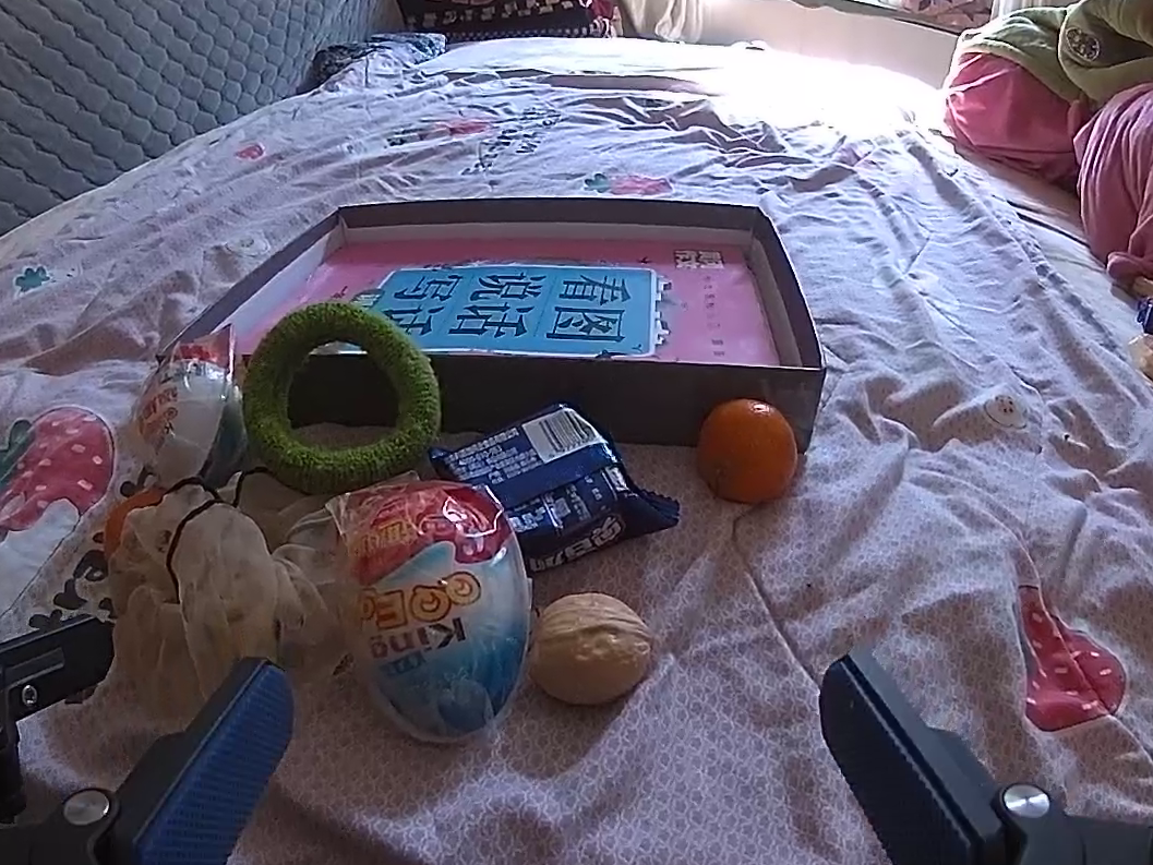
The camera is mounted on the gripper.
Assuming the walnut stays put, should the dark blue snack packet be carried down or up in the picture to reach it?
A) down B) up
A)
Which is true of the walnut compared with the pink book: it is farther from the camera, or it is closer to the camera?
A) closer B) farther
A)
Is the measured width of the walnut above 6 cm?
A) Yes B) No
B)
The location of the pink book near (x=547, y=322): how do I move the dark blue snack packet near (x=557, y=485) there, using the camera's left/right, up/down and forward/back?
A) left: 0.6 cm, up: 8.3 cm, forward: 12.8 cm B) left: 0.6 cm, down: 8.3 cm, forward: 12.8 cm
A)
